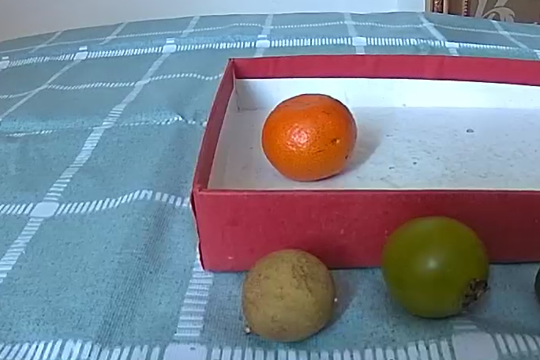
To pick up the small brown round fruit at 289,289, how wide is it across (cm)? 2.8 cm
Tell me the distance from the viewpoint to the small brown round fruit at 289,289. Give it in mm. 175 mm
